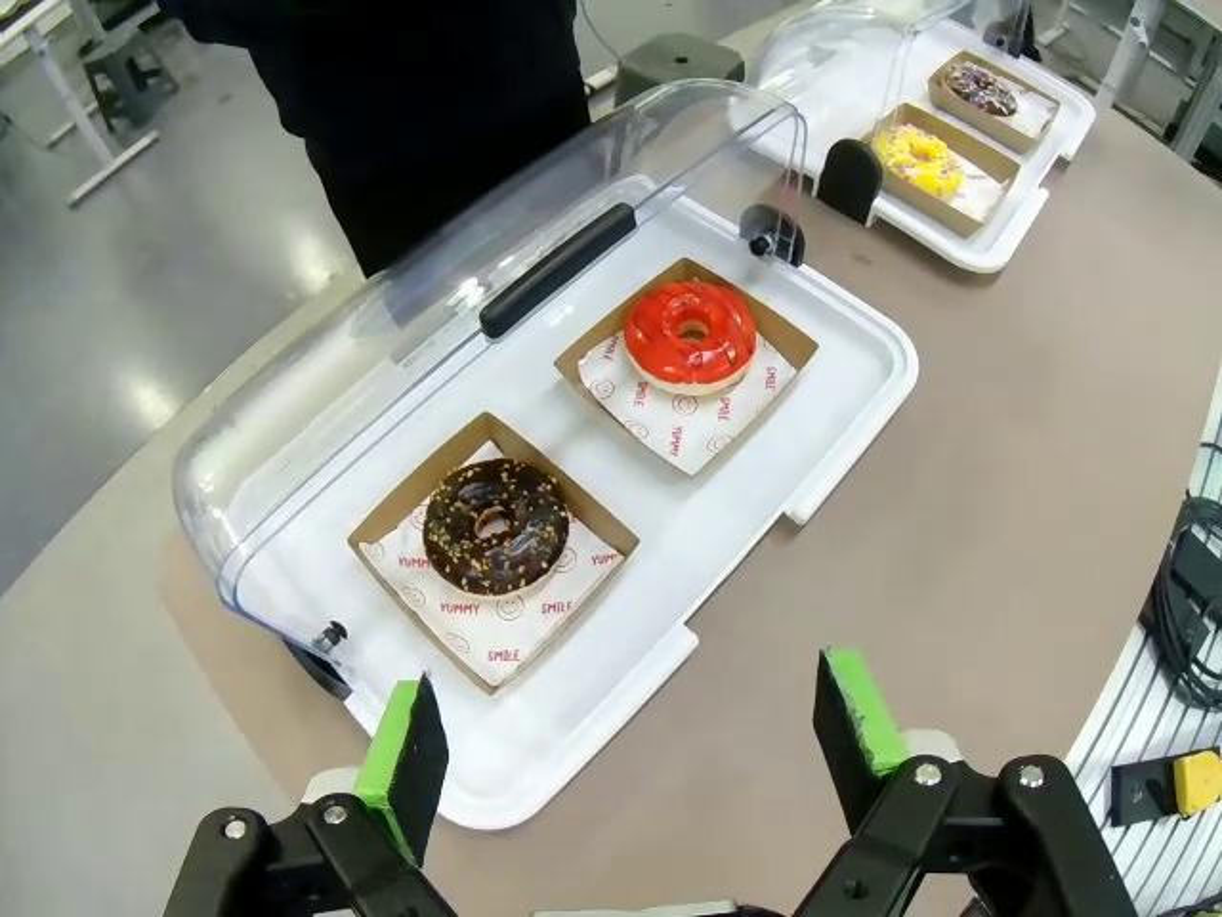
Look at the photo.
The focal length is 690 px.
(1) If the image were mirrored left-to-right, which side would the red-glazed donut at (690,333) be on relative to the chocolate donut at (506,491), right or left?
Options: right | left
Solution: left
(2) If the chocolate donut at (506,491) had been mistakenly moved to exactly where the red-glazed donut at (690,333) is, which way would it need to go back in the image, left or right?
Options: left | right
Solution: left
